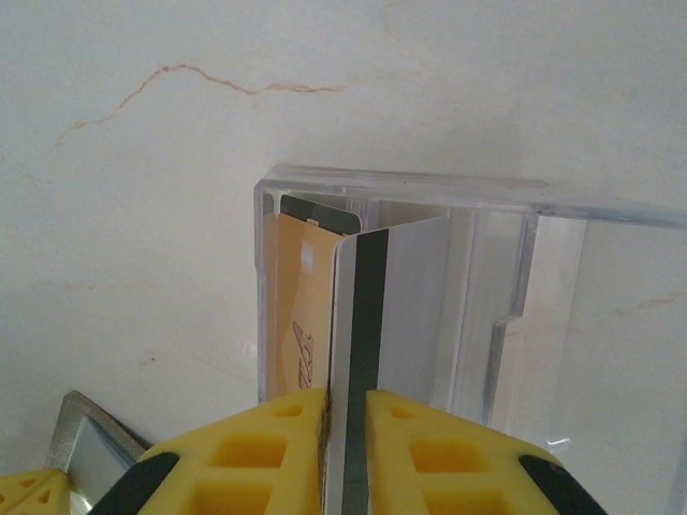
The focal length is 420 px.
Input: If the tan credit card at (298, 317) were nudged slightly to the left from the camera's view, would the tan credit card at (298, 317) and the pale credit card at (403, 284) end up closer together or further apart?
Output: Further apart.
Input: If this picture were rotated 180 degrees, would the tan credit card at (298, 317) end up to the left or right of the pale credit card at (403, 284)?
Output: Right.
